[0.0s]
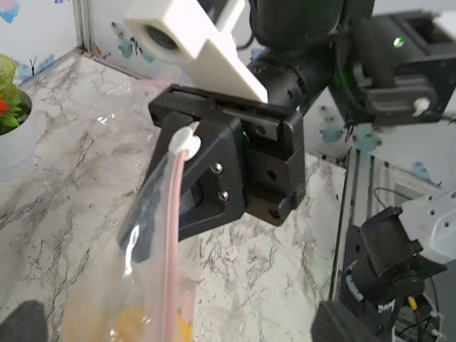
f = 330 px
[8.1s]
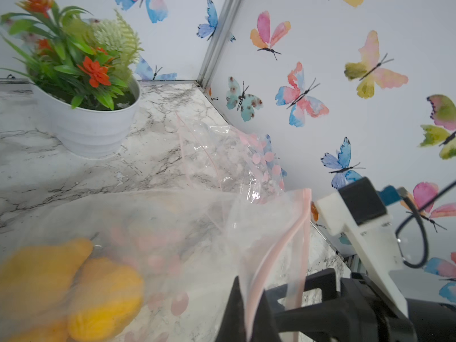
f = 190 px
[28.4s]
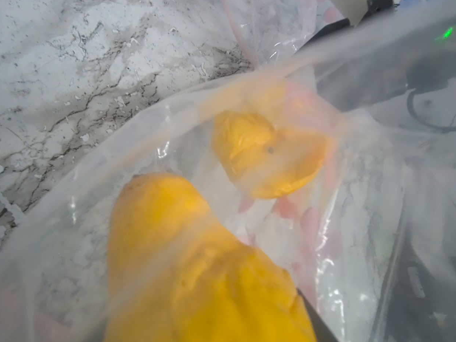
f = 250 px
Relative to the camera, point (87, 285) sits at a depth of 0.157 m.
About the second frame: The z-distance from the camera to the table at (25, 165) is 0.292 m.
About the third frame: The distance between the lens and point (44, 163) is 0.163 m.
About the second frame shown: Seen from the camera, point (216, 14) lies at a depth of 0.525 m.
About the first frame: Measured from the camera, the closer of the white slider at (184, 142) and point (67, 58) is the white slider at (184, 142).
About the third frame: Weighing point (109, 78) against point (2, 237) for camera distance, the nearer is point (2, 237).
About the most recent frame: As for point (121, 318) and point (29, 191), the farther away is point (29, 191).
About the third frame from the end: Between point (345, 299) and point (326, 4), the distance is 0.452 m.
